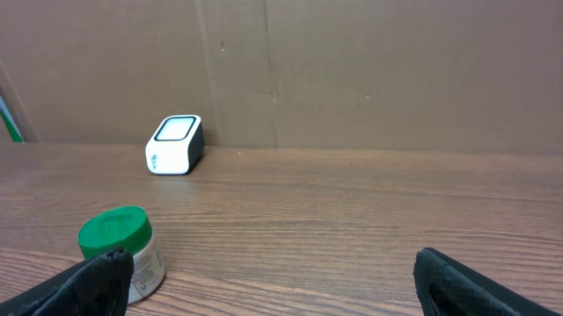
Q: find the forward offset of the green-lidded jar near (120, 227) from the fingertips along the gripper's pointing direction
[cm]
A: 15.8 centimetres more.
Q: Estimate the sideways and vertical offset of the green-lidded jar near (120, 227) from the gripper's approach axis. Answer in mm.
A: It's 162 millimetres left and 114 millimetres down in the gripper's frame.
